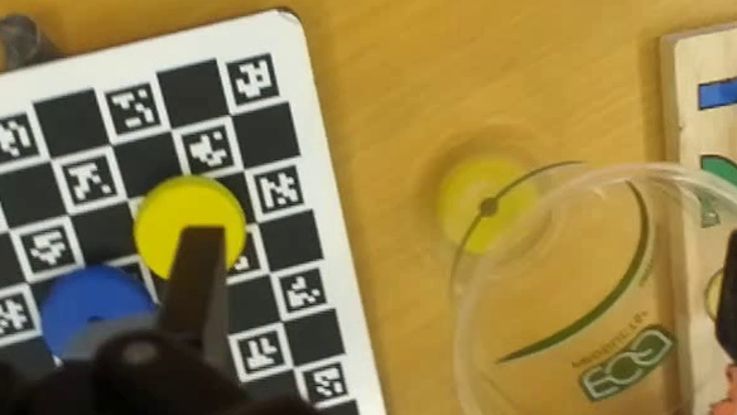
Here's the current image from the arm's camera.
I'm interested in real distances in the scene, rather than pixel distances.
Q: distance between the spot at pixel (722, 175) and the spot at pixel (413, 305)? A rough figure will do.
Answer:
Somewhere around 5 in.
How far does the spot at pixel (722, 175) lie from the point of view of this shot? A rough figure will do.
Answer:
Maybe 14 in.
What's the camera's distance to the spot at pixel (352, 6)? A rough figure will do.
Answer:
12 in from the camera.
